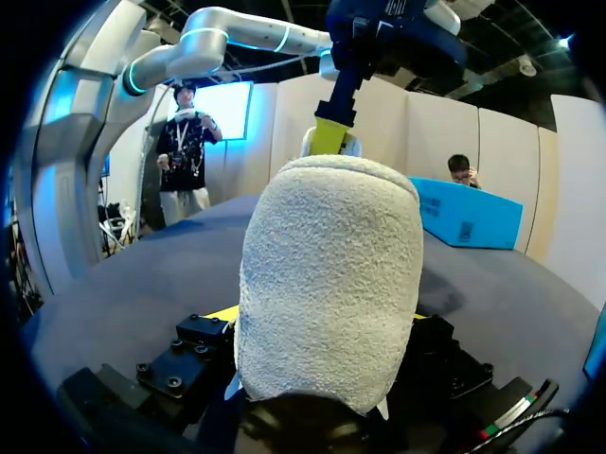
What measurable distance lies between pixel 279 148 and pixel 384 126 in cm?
103.1

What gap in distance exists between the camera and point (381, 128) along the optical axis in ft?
5.051

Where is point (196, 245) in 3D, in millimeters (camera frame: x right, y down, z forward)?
(-196, 21, 285)

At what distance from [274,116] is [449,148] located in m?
1.790

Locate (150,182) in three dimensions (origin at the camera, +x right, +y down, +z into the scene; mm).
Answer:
(-2235, -685, 1931)

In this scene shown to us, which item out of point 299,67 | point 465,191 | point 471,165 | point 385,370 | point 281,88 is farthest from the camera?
point 299,67

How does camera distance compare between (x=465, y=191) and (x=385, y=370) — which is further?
(x=465, y=191)

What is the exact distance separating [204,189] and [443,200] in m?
1.587

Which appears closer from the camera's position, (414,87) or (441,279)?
(441,279)

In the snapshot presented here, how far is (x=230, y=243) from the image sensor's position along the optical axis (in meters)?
0.310

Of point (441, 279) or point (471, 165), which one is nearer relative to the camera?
point (441, 279)

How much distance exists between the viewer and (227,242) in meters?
0.312

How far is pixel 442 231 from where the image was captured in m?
0.414

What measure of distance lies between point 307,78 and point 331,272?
2.091m

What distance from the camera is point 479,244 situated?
1.224ft

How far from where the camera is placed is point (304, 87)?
1538 millimetres

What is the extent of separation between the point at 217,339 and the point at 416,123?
2.129 metres

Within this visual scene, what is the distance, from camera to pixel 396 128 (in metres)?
1.576

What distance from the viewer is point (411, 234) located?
0.060 metres

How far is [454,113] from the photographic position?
1.357m

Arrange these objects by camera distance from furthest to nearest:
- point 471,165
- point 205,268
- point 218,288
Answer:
point 471,165, point 205,268, point 218,288

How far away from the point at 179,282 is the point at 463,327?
309 mm

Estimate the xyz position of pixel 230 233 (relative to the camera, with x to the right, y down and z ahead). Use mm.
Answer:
(-163, 1, 357)
